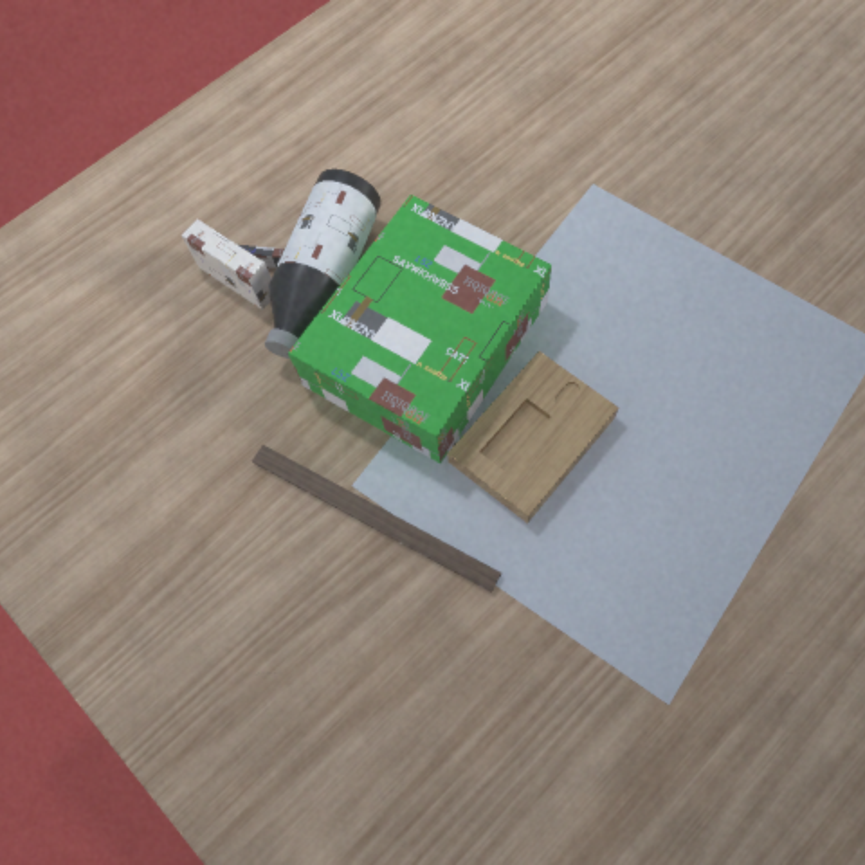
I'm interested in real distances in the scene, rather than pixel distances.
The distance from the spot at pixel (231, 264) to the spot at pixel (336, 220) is 10.3 cm.
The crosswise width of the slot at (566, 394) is 1.3 cm.
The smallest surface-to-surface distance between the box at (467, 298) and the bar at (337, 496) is 6.2 cm.
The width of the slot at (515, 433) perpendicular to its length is 2.8 cm.
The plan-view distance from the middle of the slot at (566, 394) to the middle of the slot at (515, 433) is 6.0 cm.
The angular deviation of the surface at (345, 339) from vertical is 90°.
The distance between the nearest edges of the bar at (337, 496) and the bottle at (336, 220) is 8.3 cm.
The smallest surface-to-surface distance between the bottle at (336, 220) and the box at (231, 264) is 0.6 cm.
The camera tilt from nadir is 23°.
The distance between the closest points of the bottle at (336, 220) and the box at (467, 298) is 0.6 cm.
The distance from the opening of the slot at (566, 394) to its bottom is 0.4 cm.
